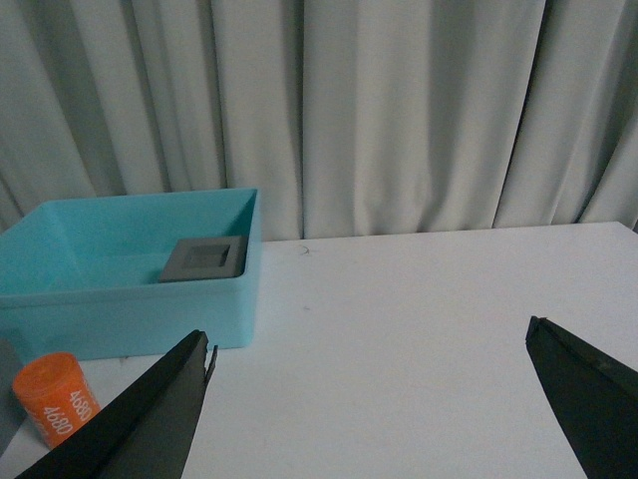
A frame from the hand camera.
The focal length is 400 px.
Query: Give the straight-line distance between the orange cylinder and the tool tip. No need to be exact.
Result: 33cm
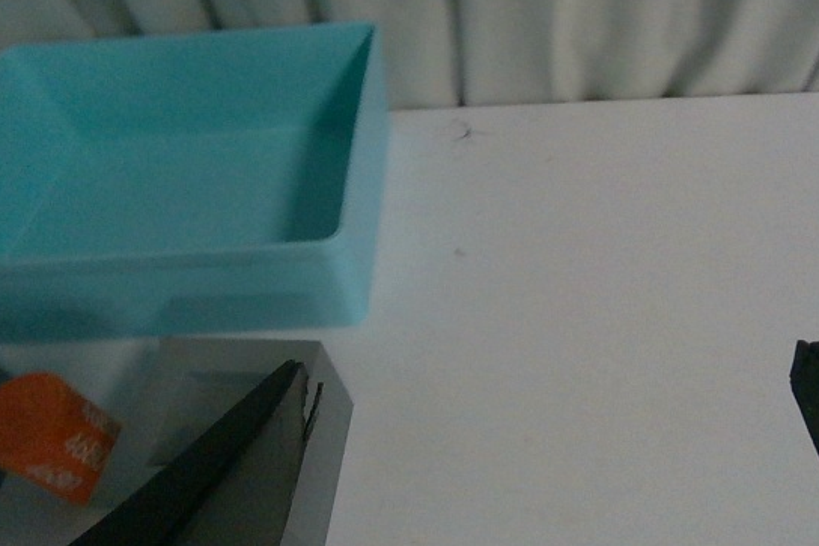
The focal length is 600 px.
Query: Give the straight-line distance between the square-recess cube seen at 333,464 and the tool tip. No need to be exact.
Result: 29cm
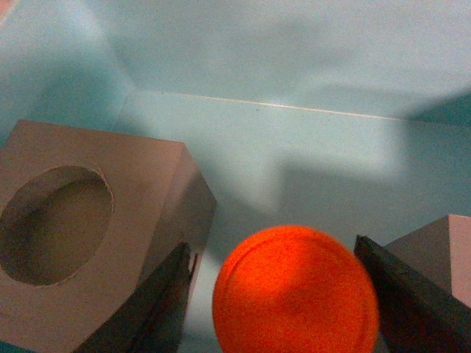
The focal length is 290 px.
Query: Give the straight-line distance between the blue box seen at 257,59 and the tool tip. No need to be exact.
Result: 15cm
